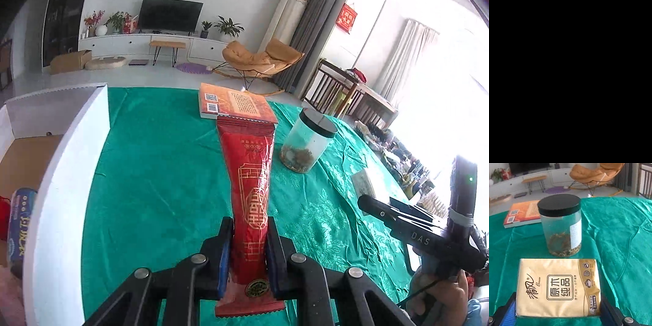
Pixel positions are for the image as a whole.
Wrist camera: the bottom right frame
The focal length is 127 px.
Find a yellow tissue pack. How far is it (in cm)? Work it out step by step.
Location: (558, 287)
Endpoints: (517, 288), (600, 288)
Span in pixels = 600 - 517 = 83 px
Actual span ~ 7.0 cm
Depth = focal length * actual span / span in pixels = 127 * 7.0 / 83 = 10.7 cm
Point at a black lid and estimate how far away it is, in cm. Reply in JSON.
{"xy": [559, 205], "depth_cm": 20.6}
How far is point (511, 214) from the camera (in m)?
0.422
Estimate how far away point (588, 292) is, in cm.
10.0
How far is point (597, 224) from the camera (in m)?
0.353
